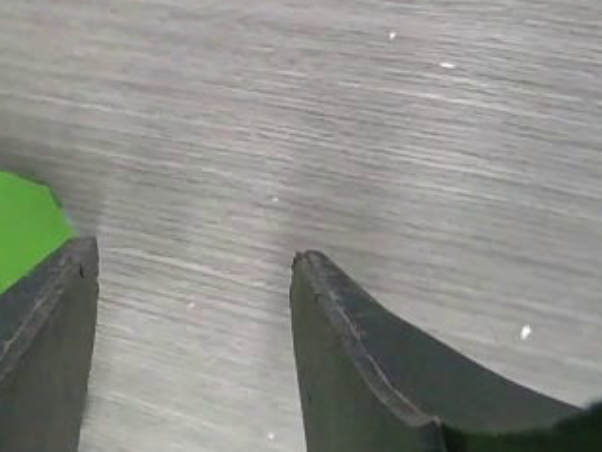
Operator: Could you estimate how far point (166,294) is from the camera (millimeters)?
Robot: 275 millimeters
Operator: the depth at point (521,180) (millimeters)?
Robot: 252 millimeters
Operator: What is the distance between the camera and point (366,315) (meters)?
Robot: 0.107 meters
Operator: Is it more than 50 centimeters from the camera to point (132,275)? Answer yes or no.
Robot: no
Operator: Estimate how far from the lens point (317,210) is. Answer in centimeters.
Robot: 26.5 centimeters
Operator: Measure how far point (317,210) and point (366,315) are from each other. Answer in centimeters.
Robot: 15.9 centimeters
